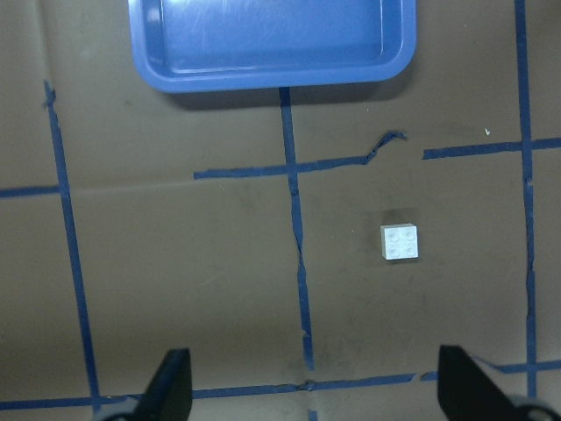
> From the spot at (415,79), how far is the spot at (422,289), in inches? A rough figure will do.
That's roughly 9 in.
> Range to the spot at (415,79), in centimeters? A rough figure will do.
That's 41 cm.
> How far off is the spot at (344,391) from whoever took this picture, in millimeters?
It's roughly 447 mm from the lens.
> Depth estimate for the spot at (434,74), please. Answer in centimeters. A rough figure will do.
About 41 cm from the camera.
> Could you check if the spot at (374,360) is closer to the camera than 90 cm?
Yes.
